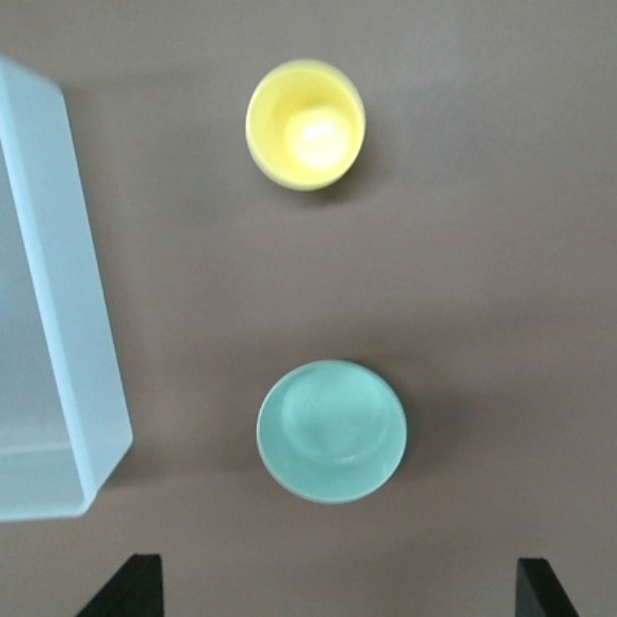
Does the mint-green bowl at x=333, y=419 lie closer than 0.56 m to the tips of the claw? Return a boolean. true
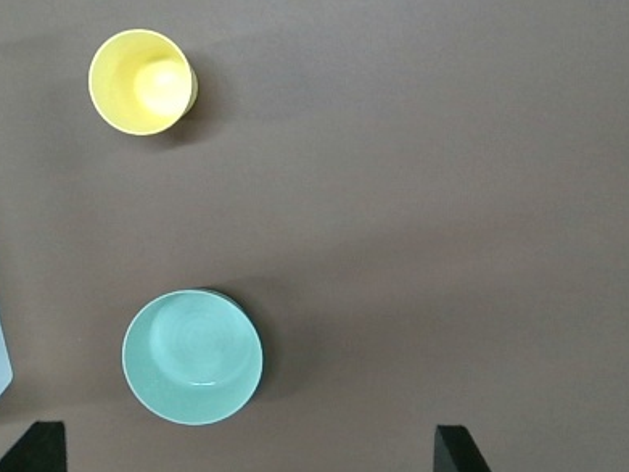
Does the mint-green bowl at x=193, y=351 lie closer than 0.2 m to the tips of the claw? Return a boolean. false
